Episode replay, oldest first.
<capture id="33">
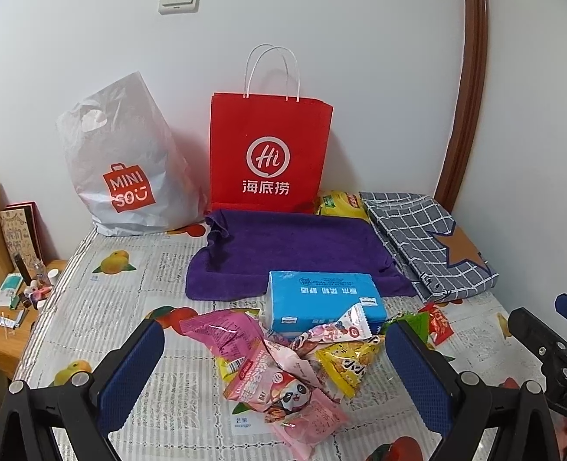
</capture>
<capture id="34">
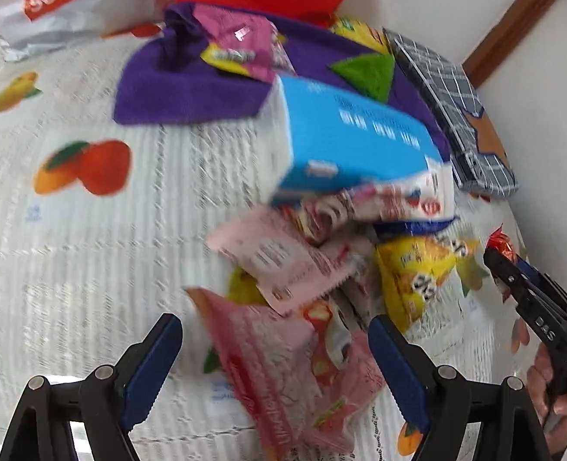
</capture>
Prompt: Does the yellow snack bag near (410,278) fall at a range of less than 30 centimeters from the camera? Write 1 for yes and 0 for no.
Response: 1

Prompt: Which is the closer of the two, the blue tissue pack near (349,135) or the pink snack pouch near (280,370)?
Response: the pink snack pouch

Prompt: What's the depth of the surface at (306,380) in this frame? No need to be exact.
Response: roughly 10 centimeters

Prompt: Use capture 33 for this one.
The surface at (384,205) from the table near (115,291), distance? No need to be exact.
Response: roughly 61 centimeters

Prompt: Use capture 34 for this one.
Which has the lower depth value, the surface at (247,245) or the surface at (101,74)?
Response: the surface at (247,245)

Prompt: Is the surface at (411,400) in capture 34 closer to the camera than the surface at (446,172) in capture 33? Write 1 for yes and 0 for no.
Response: 1

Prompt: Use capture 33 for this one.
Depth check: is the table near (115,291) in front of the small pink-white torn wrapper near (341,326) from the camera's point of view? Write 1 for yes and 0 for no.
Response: 0

